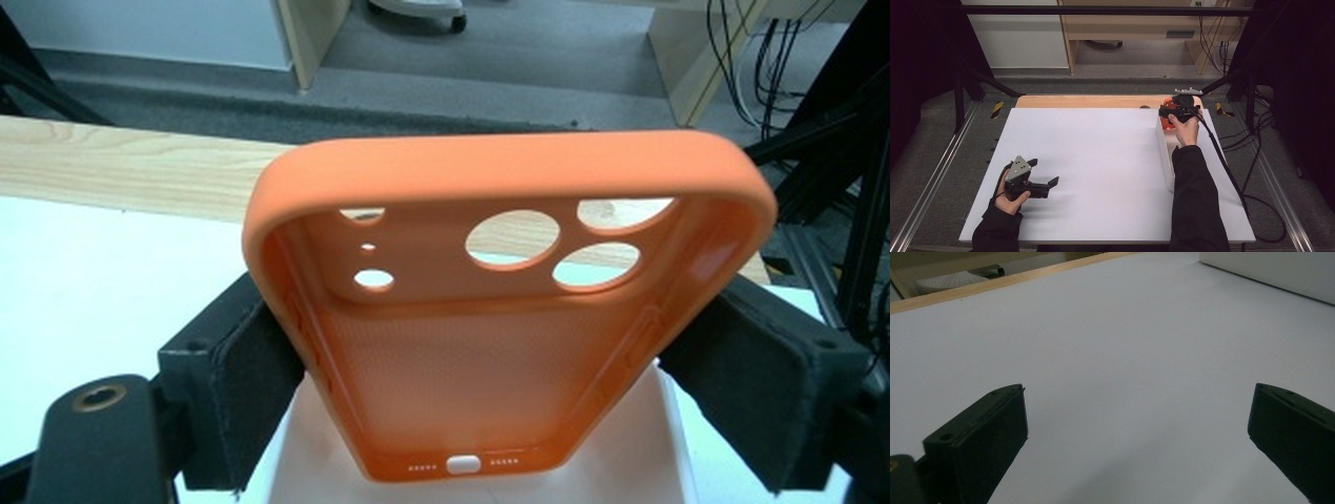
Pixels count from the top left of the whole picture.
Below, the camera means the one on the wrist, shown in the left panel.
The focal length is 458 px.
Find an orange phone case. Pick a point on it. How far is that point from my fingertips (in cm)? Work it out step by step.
Where the fingertips would meet: at (480, 278), depth: about 11.2 cm
Orange phone case: at (494, 316), depth: about 8.4 cm
Forward = object depth - fingertip depth = 8.4 - 11.2 = -2.8 cm
Right of the fingertips: about 0.0 cm
Down from the fingertips: about 0.5 cm
Distance = sqrt(forward^2 + right^2 + down^2) = sqrt((-2.8)^2 + 0.0^2 + 0.5^2) = 2.8 cm
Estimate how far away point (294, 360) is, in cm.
8.6
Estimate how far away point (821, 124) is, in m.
0.90
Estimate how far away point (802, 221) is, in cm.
111.2
